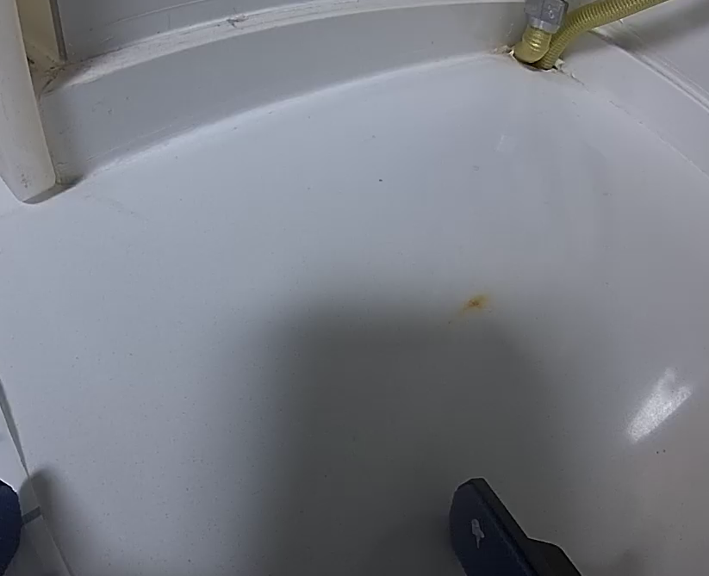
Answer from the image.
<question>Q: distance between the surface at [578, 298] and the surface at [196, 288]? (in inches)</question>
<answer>Close to 5.0 in.</answer>
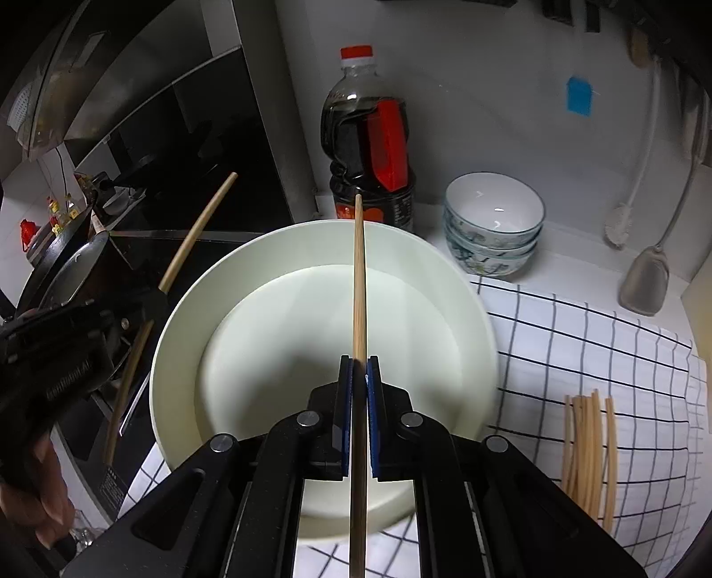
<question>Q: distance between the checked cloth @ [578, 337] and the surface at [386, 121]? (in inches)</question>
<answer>Close to 11.8 in.</answer>
